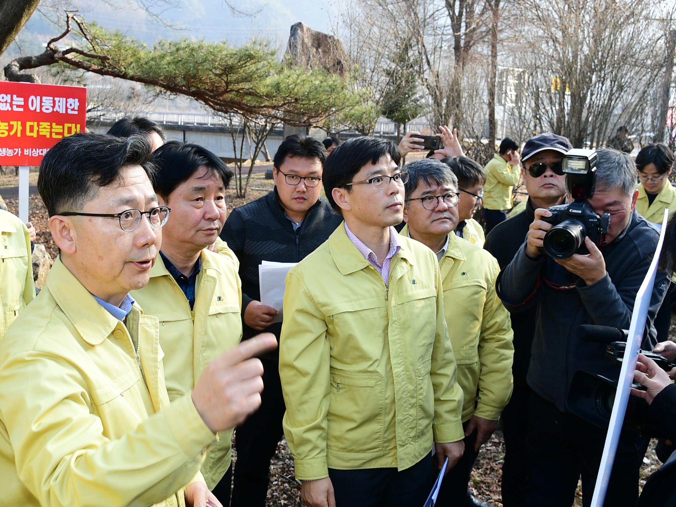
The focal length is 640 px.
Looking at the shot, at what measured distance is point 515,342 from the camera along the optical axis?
3408 mm

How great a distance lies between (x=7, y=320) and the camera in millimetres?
3147

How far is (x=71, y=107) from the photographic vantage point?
6326 mm

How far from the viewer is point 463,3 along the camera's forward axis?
64.1 ft

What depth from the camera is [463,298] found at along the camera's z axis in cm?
298

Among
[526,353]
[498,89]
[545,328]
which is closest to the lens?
[545,328]

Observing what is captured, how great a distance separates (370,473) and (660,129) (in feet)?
31.0

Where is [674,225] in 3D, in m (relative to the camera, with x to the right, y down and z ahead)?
(1.12, -0.09, 2.23)

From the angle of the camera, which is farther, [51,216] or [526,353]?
[526,353]

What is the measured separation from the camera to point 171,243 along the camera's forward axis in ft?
7.85

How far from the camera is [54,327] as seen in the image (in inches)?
56.7

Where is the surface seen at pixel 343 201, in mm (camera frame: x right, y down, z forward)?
(20, -211, 2619)

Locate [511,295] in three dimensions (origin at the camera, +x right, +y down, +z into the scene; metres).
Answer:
(0.73, 0.18, 2.75)

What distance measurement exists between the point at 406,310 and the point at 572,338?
740mm

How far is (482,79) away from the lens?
15.0 meters

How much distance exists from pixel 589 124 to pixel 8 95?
7.49 m

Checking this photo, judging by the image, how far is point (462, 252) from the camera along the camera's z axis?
308 centimetres

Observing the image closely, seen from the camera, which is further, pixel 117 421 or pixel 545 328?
pixel 545 328

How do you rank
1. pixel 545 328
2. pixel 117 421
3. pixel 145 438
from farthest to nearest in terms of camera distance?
pixel 545 328
pixel 117 421
pixel 145 438

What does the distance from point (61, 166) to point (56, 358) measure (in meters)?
0.51

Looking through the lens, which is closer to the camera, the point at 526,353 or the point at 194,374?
the point at 194,374

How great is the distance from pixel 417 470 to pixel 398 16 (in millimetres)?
16368

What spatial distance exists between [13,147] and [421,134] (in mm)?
3864
